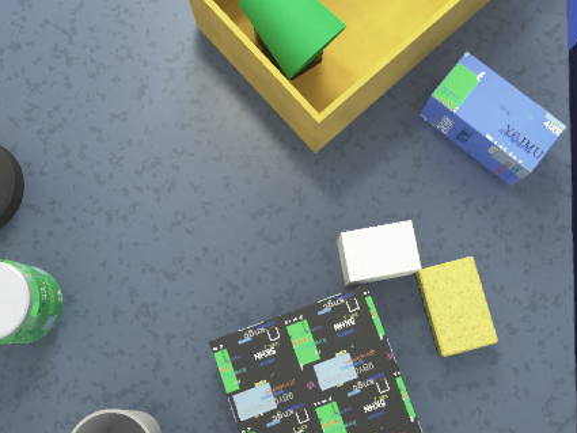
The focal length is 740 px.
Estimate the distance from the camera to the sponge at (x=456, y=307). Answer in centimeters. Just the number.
76
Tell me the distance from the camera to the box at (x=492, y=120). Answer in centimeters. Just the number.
74
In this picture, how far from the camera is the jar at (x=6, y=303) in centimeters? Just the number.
69
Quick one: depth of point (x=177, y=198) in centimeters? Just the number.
81
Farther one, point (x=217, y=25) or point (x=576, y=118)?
point (x=576, y=118)
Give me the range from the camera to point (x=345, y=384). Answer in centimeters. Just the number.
71
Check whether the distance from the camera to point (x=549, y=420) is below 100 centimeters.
Yes
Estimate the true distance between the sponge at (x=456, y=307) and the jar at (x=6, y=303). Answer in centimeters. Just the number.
44
